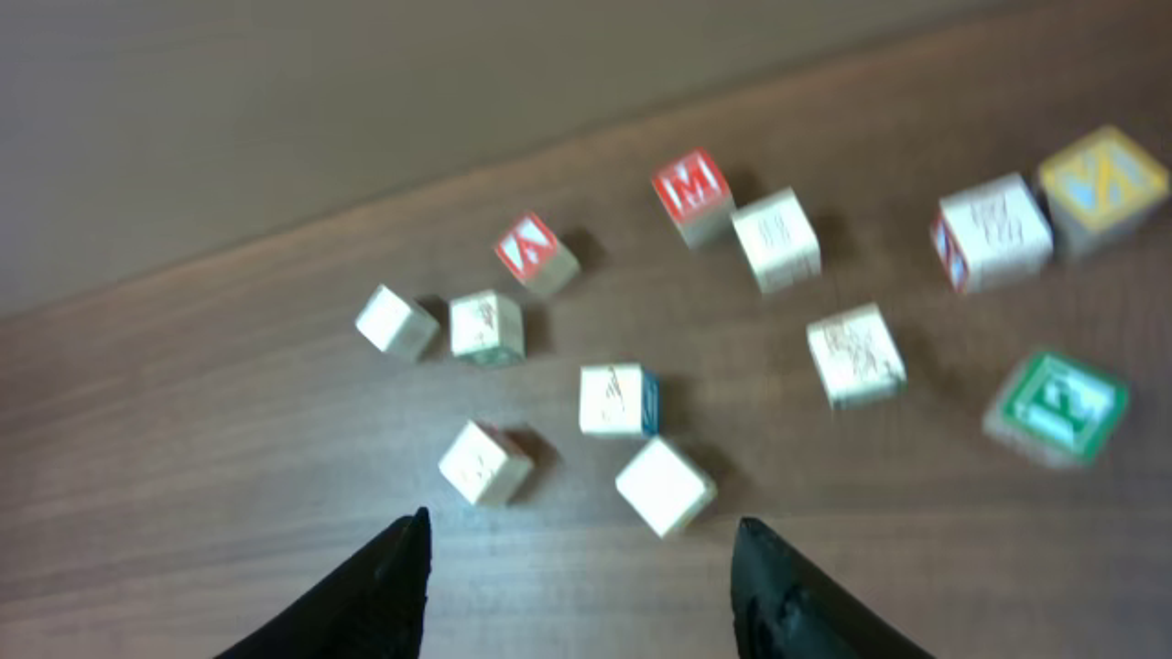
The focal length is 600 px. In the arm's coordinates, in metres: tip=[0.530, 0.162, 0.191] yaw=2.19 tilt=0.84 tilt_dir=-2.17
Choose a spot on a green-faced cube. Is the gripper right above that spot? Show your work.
Green-faced cube: at (1059, 403)
Spot straight below the gripper: (738, 544)
Gap right in the image ~ 0.122 m
Gap up in the image ~ 0.048 m
Image right, in the arm's axes = (cos(yaw), sin(yaw)) = (cos(2.19), sin(2.19)) = (-0.580, 0.814)
Image up, in the arm's axes = (-sin(yaw), cos(yaw)) = (-0.814, -0.580)
Move = gap right * image right + gap up * image up = 0.122 * (-0.580, 0.814) + 0.048 * (-0.814, -0.580) = (-0.110, 0.071) m
New position = tip + move = (0.530, 0.162) + (-0.110, 0.071) = (0.420, 0.233) m
Length of the move = sqrt((-0.110)**2 + 0.071**2) = 0.131 m
Lined up (within 0.02 m)? 0.131 >= 0.02, so no
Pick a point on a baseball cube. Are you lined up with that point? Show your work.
Baseball cube: at (991, 229)
Spot straight below the gripper: (738, 544)
Gap right in the image ~ 0.114 m
Gap up in the image ~ 0.120 m
Image right, in the arm's axes = (cos(yaw), sin(yaw)) = (cos(2.19), sin(2.19)) = (-0.580, 0.814)
Image up, in the arm's axes = (-sin(yaw), cos(yaw)) = (-0.814, -0.580)
Move = gap right * image right + gap up * image up = 0.114 * (-0.580, 0.814) + 0.120 * (-0.814, -0.580) = (-0.164, 0.023) m
New position = tip + move = (0.530, 0.162) + (-0.164, 0.023) = (0.366, 0.185) m
Length of the move = sqrt((-0.164)**2 + 0.023**2) = 0.166 m
Lined up (within 0.02 m)? 0.166 >= 0.02, so no
